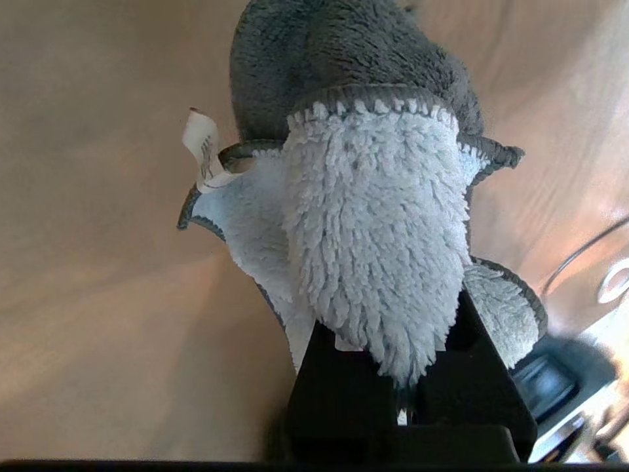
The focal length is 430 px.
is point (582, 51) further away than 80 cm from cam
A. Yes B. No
B
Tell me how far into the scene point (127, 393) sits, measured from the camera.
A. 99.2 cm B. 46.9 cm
B
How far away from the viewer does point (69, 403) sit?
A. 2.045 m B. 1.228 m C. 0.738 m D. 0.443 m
D
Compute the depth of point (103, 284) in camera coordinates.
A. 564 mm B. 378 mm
B
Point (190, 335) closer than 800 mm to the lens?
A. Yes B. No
A
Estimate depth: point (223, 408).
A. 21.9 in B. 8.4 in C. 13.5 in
A
